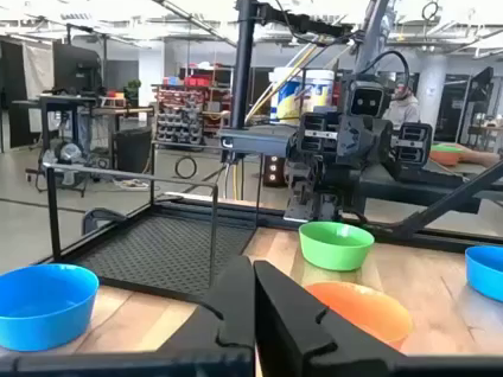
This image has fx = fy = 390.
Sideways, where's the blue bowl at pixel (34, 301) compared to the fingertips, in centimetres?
left by 22 centimetres

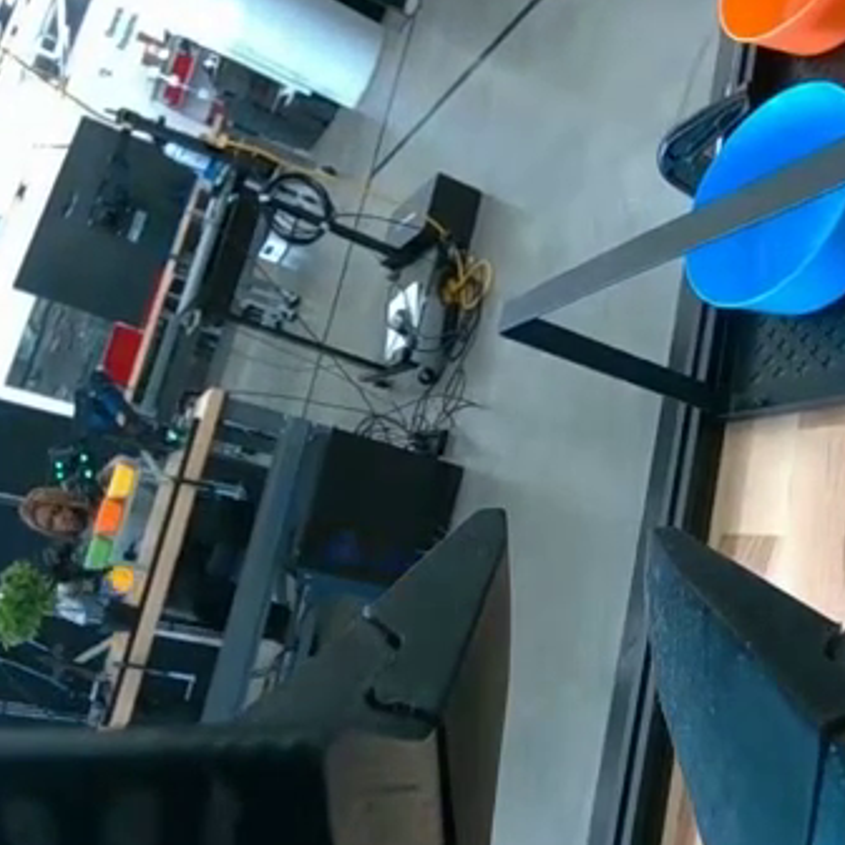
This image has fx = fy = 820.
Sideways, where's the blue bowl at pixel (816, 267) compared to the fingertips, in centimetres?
right by 13 centimetres

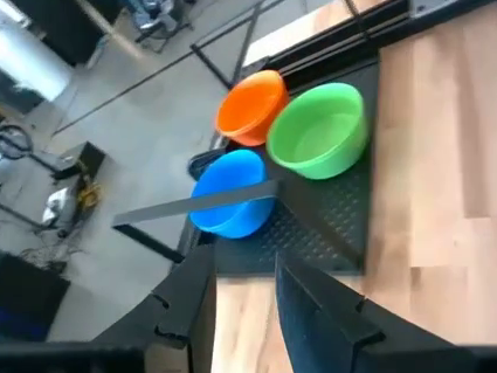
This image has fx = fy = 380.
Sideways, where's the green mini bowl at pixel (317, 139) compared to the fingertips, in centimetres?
right by 12 centimetres

